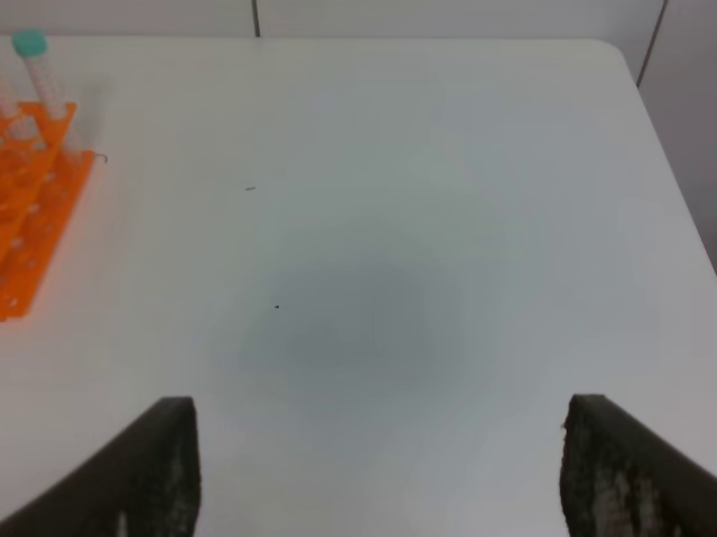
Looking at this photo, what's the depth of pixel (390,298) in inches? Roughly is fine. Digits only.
19

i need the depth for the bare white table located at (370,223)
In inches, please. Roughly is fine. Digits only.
21

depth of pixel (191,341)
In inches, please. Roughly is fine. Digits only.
18

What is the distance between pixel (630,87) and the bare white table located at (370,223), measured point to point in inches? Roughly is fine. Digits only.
13

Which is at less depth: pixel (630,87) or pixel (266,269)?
pixel (266,269)

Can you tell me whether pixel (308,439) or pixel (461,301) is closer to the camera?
pixel (308,439)

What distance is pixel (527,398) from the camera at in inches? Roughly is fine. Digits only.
17

